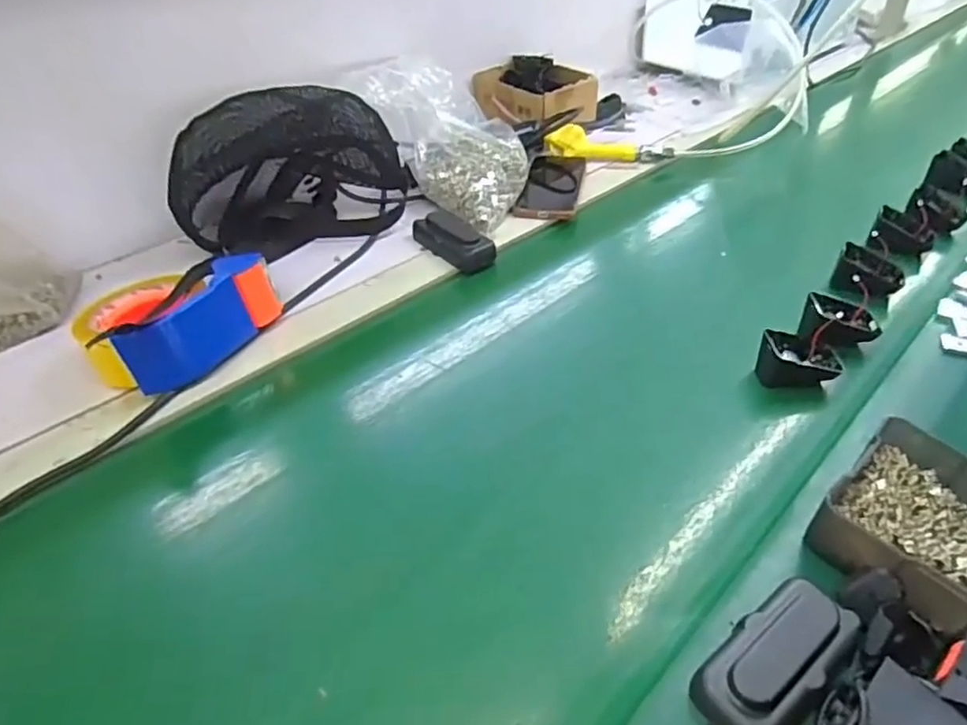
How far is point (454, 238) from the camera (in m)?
0.684
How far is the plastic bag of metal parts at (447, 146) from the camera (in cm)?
77.0
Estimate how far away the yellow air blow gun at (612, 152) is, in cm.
89.0
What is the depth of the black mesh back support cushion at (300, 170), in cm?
70.9
